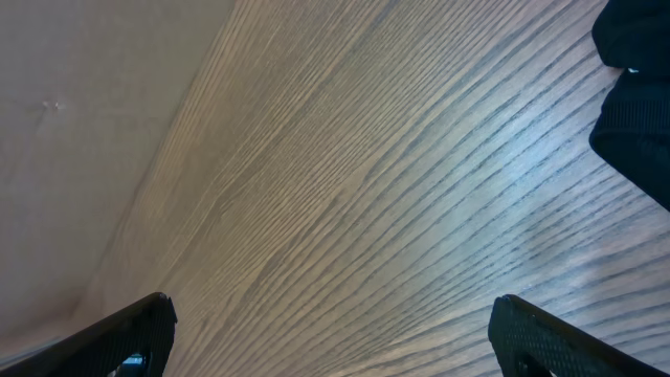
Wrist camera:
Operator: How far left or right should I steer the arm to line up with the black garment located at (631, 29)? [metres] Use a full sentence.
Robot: The horizontal offset in the image from the tool tip to the black garment located at (631, 29) is 0.140 metres right.
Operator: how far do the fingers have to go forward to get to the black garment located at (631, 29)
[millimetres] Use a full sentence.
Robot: The remaining forward travel before the fingers are even with the black garment located at (631, 29) is 103 millimetres.
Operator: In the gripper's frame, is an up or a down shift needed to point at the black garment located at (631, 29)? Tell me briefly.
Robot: The gripper should go up.
